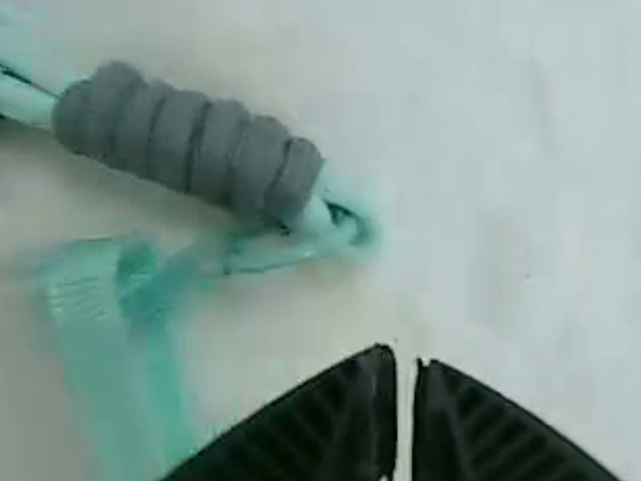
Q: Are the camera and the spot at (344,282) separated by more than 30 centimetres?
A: No
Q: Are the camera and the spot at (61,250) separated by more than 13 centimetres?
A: Yes
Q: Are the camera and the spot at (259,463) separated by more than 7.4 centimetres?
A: Yes
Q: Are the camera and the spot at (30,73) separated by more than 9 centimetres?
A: Yes
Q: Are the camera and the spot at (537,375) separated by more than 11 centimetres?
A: Yes
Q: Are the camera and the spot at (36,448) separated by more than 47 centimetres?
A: No
